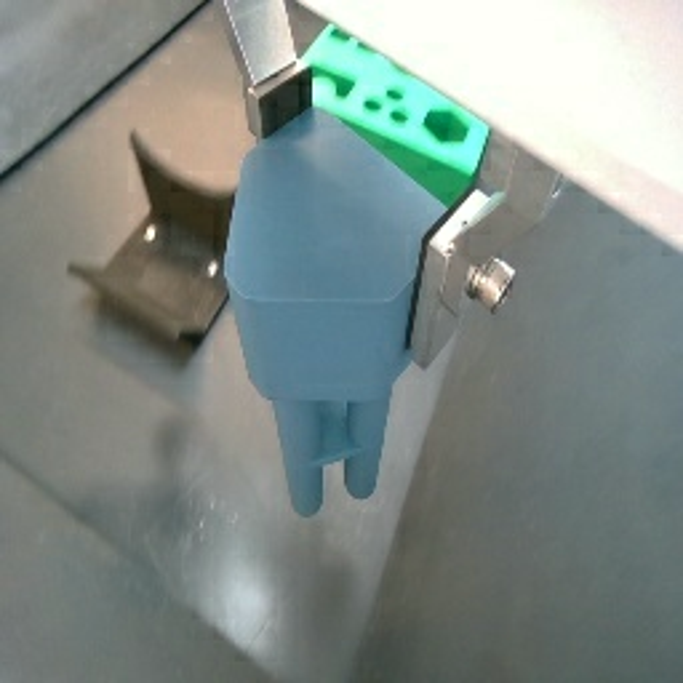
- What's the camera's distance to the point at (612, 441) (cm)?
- 23cm
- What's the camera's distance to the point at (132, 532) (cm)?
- 31cm
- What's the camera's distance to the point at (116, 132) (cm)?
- 50cm
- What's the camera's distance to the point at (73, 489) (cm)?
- 32cm
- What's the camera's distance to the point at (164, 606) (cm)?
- 27cm
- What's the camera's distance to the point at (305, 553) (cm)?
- 30cm
